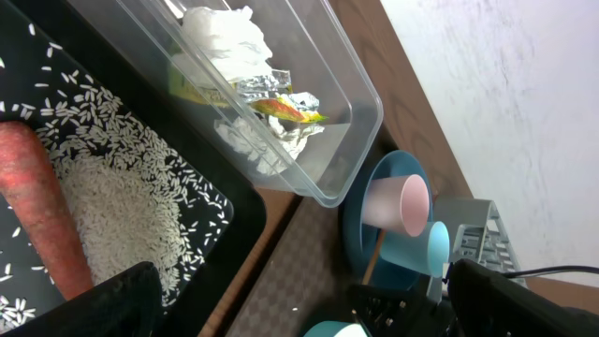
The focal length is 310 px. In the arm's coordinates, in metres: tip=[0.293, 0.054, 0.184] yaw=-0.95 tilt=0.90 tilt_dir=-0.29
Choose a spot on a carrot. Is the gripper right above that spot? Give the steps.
Carrot: at (30, 186)
Going straight down, the gripper lands at: (124, 220)
Error right in the image ≈ -0.056 m
Error up in the image ≈ 0.027 m
Image right, in the arm's axes = (cos(yaw), sin(yaw)) = (cos(-0.95), sin(-0.95)) = (0.582, -0.813)
Image up, in the arm's axes = (-sin(yaw), cos(yaw)) = (0.813, 0.582)
Move = error right · image right + error up · image up = -0.056 · (0.582, -0.813) + 0.027 · (0.813, 0.582) = (-0.011, 0.061) m
Target = tip + move = (0.293, 0.054) + (-0.011, 0.061) = (0.282, 0.115) m
Length of the move = √((-0.011)² + 0.061²) = 0.062 m
Lined up (within 0.02 m)? 0.062 ≥ 0.02, so no
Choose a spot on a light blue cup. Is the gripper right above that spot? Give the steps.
Light blue cup: at (418, 253)
Going straight down, the gripper lands at: (124, 220)
Error right in the image ≈ 0.325 m
Error up in the image ≈ -0.061 m
Image right, in the arm's axes = (cos(yaw), sin(yaw)) = (cos(-0.95), sin(-0.95)) = (0.582, -0.813)
Image up, in the arm's axes = (-sin(yaw), cos(yaw)) = (0.813, 0.582)
Move = error right · image right + error up · image up = 0.325 · (0.582, -0.813) + (-0.061) · (0.813, 0.582) = (0.140, -0.300) m
Target = tip + move = (0.293, 0.054) + (0.140, -0.300) = (0.433, -0.246) m
Length of the move = √(0.140² + (-0.300)²) = 0.331 m
Lined up (within 0.02 m)? 0.331 ≥ 0.02, so no
